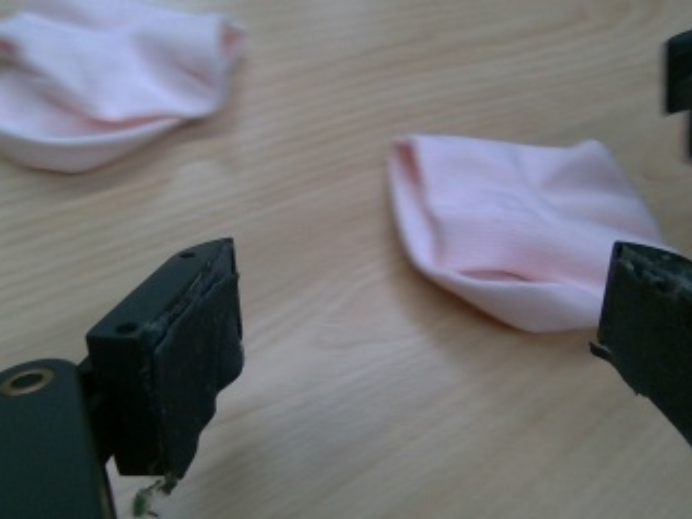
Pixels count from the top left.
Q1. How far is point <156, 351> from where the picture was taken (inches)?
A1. 2.4in

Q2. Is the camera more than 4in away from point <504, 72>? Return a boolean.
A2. true

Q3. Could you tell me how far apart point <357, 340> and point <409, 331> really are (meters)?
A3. 0.017m

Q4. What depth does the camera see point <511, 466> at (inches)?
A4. 4.9in

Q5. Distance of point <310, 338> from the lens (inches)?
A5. 5.5in

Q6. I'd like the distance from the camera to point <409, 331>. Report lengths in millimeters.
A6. 146mm

